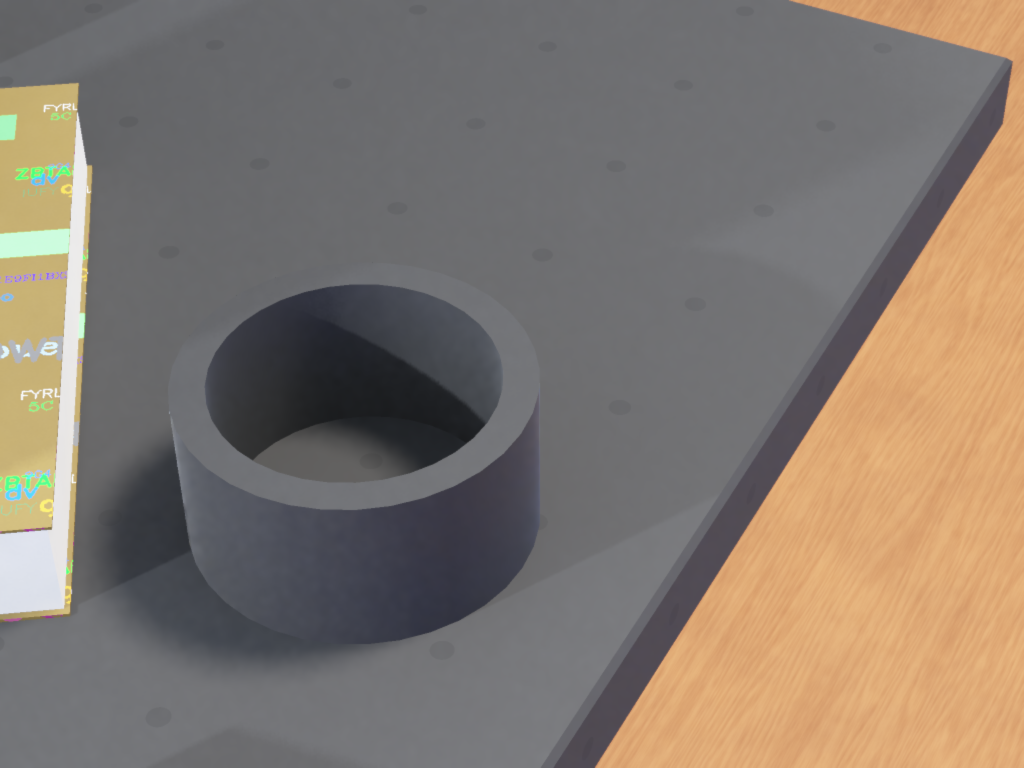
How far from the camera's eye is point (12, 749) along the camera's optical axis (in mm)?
548

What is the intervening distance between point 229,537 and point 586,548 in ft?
0.316

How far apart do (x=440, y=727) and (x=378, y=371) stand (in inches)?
4.53

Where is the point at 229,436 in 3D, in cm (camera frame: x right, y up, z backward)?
(-7.6, -1.4, -60.5)

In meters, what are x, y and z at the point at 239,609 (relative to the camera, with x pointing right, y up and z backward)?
(-0.070, -0.058, -0.580)

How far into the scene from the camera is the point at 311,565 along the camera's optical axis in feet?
1.819

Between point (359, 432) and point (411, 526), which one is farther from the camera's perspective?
point (359, 432)

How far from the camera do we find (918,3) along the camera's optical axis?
2207 mm

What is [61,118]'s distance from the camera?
2.260 ft

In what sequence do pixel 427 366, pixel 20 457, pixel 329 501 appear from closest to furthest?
pixel 329 501
pixel 20 457
pixel 427 366

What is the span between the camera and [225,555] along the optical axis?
1.867 ft

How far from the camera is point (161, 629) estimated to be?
57.7 cm

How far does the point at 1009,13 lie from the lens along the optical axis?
219.2 centimetres

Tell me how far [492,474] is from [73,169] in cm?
19.1

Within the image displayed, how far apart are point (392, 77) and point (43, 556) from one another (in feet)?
0.836

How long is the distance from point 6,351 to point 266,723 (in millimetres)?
131

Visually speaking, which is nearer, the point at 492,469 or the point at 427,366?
the point at 492,469

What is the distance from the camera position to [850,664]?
1575 millimetres

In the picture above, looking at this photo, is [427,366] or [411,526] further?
[427,366]

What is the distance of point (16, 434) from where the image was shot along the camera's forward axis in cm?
58.4

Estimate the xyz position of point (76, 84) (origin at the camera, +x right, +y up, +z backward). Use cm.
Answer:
(-13.5, 9.3, -70.3)

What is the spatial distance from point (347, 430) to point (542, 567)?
0.076 metres

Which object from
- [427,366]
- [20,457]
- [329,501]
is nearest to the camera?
[329,501]
